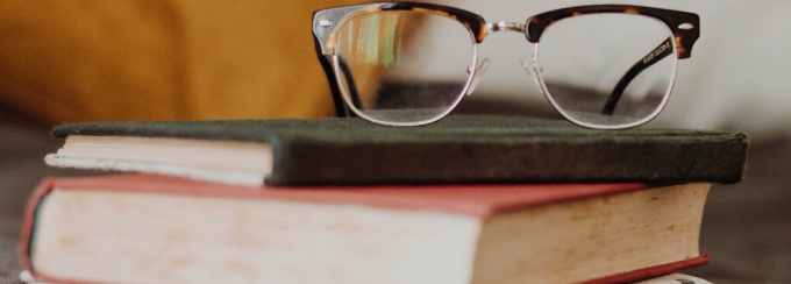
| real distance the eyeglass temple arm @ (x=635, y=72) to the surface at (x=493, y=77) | 7.7 centimetres |
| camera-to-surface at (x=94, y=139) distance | 40.2 centimetres |
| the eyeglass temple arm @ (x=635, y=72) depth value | 52.7 centimetres |
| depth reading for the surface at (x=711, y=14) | 53.5 centimetres |
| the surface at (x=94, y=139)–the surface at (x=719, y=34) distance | 27.2 centimetres |
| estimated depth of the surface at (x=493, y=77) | 58.0 centimetres |
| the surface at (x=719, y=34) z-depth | 53.4 centimetres |
